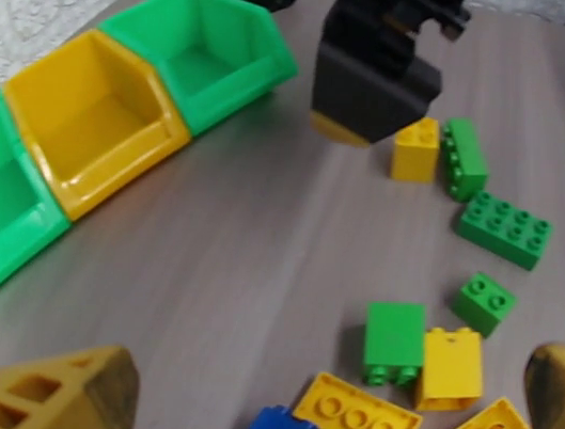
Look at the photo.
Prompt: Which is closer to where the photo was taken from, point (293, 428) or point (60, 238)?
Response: point (293, 428)

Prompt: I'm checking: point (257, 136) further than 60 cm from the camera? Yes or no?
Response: No.

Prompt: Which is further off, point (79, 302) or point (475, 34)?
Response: point (475, 34)

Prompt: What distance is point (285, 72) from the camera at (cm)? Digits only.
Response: 38.5

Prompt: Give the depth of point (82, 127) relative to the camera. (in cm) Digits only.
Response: 41.9

